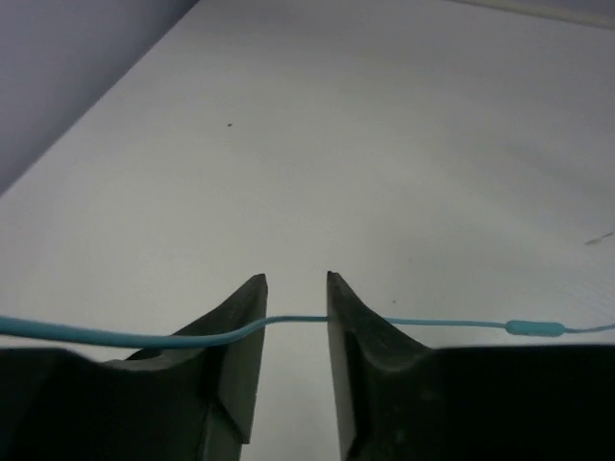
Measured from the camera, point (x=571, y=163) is 28.3 cm away.
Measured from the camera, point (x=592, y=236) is 25.5 cm away.
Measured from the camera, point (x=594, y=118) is 29.3 cm away.
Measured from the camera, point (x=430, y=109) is 35.3 cm away.
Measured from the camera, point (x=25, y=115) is 59.8 cm away.
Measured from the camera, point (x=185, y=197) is 41.4 cm away.
